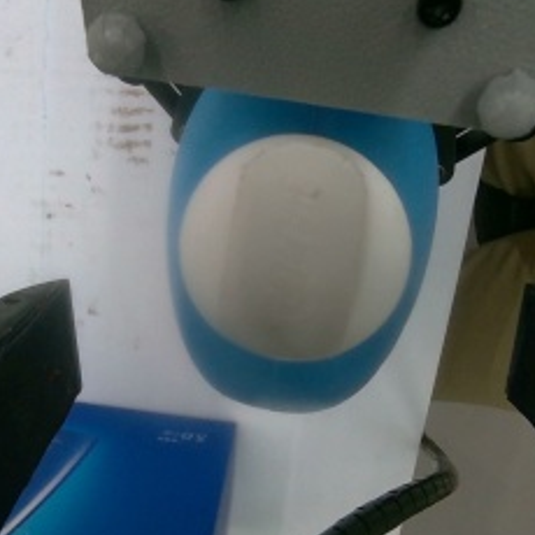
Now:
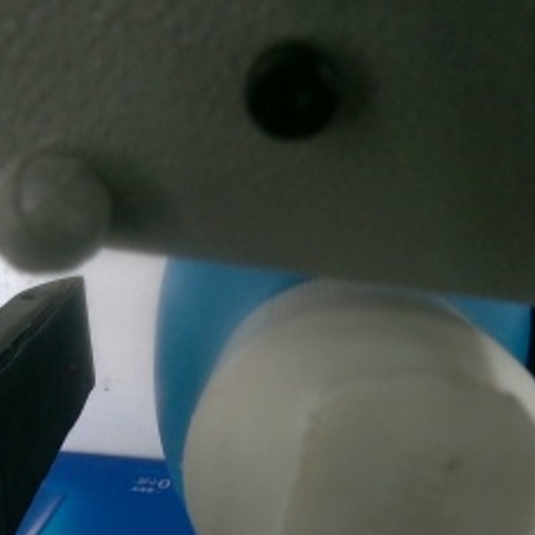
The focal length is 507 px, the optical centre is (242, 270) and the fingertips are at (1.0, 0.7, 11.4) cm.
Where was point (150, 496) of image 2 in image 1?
[174, 446]
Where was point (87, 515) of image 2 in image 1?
[117, 461]
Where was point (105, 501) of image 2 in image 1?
[132, 447]
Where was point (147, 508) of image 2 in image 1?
[172, 456]
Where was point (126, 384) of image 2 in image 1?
[153, 342]
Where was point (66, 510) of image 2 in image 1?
[97, 454]
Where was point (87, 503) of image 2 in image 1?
[116, 449]
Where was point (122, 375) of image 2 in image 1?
[149, 333]
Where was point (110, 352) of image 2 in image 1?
[140, 312]
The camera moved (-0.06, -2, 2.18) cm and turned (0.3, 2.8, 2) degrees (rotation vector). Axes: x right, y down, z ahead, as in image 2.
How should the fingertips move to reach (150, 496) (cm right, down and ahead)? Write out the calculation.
Match in image 1: (174, 446)
Lens distortion: small
Without the rotation = (174, 446) rotated by (-0.3, -2.8, -2) degrees = (155, 453)
Parallax in y = 453 - 496 = -43 px
Pixels from centre = 453 - 270 = 183 px
Depth = (focal length * move down - pixels from centre * move ahead) / parallax = (507 * (-2) - 183 * 2.18) / (-43) = (-1014 - 398.94) / (-43) = -1412.94 / (-43) = 32.9 cm
Right of the camera = (x - centre x) * depth / focal length = (150 - 242) * 32.9 / 507 = -6.0 cm
Down from the camera = (y - centre y) * depth / focal length = (496 - 270) * 32.9 / 507 = 14.7 cm
Offset = (right, down, depth) - fingertips = (-6.0, 14.7, 32.9) - (1.0, 0.7, 11.4) = (-7.0, 14.0, 21.5) cm
Between the fingers? no
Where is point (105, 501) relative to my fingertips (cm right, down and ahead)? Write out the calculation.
Match in image 1: (132, 447)
Lens distortion: small
Without the rotation = (132, 447) rotated by (-0.3, -2.8, -2) degrees = (112, 456)
Parallax in y = 456 - 501 = -45 px
Pixels from centre = 456 - 270 = 186 px
Depth = (focal length * move down - pixels from centre * move ahead) / parallax = (507 * (-2) - 186 * 2.18) / (-45) = (-1014 - 405.48) / (-45) = -1419.48 / (-45) = 31.5 cm
Right of the camera = (x - centre x) * depth / focal length = (105 - 242) * 31.5 / 507 = -8.5 cm
Down from the camera = (y - centre y) * depth / focal length = (501 - 270) * 31.5 / 507 = 14.4 cm
Offset = (right, down, depth) - fingertips = (-8.5, 14.4, 31.5) - (1.0, 0.7, 11.4) = (-9.5, 13.7, 20.1) cm
Between the fingers? no
